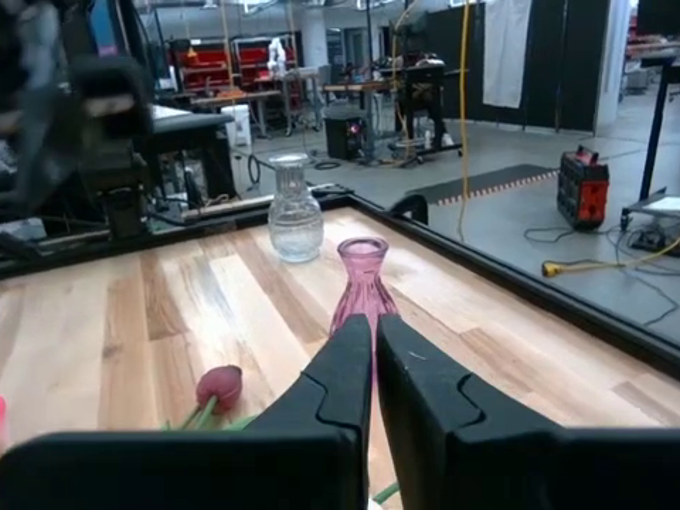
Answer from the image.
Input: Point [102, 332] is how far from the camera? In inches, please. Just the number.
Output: 18.8
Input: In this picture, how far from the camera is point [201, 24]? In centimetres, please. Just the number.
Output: 529.1
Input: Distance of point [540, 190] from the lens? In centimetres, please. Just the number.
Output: 385.7
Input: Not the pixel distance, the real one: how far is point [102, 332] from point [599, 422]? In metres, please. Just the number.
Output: 0.459
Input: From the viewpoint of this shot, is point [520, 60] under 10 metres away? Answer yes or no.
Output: Yes.
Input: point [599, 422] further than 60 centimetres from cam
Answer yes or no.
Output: No.
